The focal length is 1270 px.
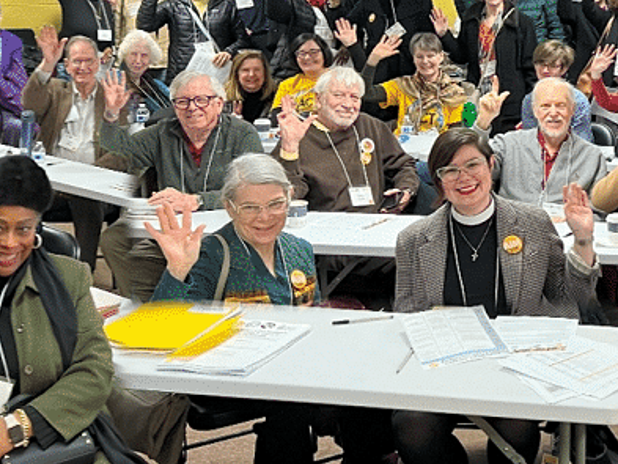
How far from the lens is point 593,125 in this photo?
695cm

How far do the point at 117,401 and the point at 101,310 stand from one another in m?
0.45

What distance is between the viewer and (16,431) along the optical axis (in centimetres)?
322

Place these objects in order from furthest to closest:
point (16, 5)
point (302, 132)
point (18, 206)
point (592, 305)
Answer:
point (16, 5) → point (302, 132) → point (592, 305) → point (18, 206)

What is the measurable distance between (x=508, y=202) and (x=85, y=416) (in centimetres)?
161

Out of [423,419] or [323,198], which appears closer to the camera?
[423,419]

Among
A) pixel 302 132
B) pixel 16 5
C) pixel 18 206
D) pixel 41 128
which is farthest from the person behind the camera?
pixel 16 5

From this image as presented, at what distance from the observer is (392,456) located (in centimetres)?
454

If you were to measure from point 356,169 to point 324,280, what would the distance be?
2.82 ft

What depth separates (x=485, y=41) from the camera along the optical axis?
8.38 metres

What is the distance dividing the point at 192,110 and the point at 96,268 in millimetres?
1859

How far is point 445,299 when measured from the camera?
161 inches

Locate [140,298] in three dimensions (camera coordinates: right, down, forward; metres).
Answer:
(-0.54, 0.21, 4.18)

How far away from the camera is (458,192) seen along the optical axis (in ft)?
13.4

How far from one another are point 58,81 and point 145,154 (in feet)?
5.97

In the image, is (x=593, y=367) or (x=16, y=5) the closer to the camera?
(x=593, y=367)

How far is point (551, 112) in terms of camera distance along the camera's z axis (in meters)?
5.49

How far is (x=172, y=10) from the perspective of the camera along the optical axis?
8.95m

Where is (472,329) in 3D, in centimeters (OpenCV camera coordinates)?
(48, 29, 374)

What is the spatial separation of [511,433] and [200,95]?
2373 mm

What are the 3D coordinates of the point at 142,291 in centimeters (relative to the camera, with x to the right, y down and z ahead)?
(-57, 20, 441)

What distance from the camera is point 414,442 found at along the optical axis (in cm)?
388

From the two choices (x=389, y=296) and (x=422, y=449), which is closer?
(x=422, y=449)
